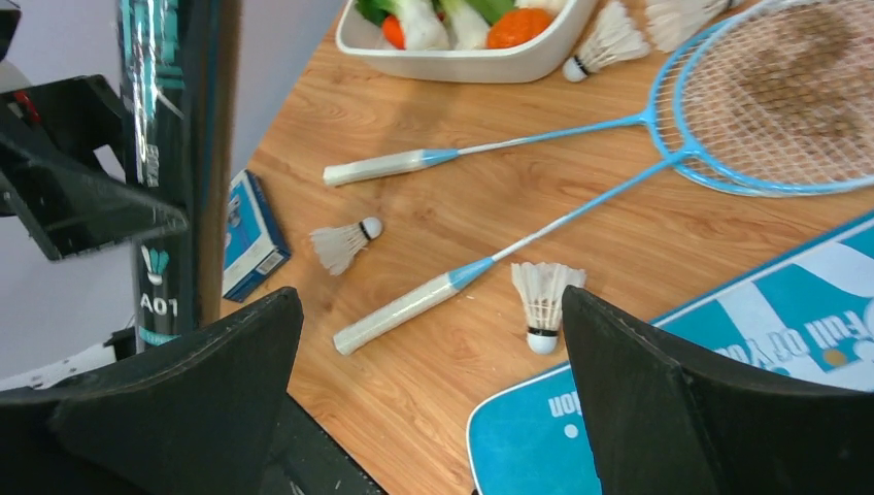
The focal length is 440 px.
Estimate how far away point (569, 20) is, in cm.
44.6
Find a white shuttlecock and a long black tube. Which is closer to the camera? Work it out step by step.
White shuttlecock: at (541, 281), depth ≈ 38.6 cm
Long black tube: at (177, 33), depth ≈ 24.0 cm
Depths: 24.0 < 38.6
Answer: long black tube
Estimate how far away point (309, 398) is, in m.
0.530
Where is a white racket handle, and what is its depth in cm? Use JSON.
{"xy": [435, 291], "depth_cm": 46.3}
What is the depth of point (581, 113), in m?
0.479
